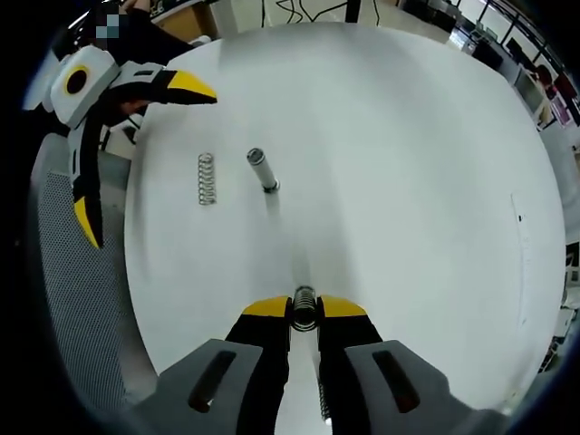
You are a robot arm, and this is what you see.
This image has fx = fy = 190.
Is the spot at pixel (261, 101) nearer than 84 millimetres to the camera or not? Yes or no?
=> no
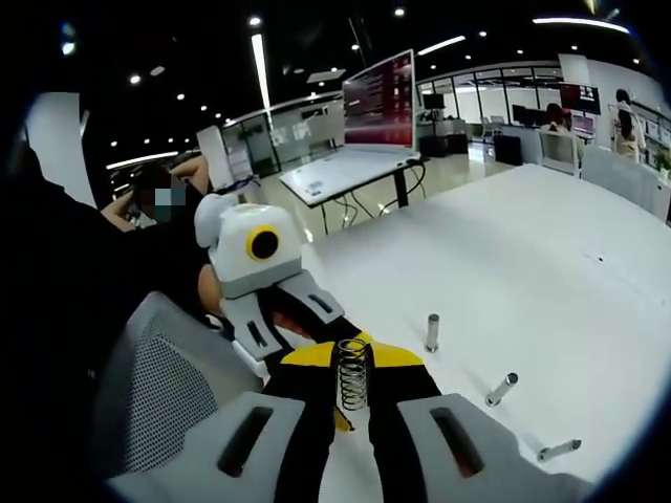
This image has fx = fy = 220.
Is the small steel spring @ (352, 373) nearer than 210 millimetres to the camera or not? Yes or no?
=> yes
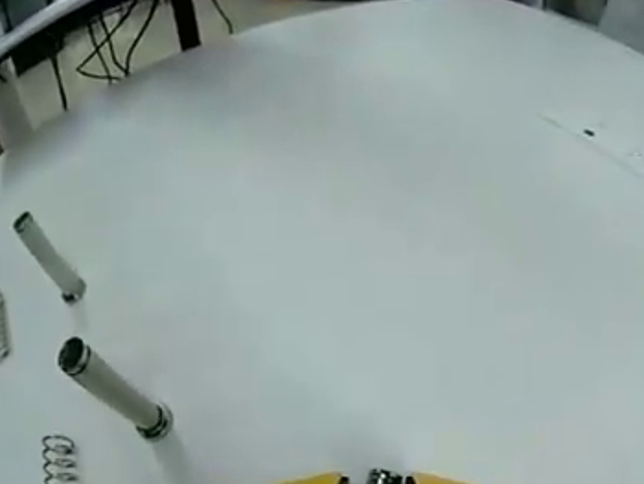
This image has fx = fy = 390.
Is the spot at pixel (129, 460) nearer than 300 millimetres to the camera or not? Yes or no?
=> yes
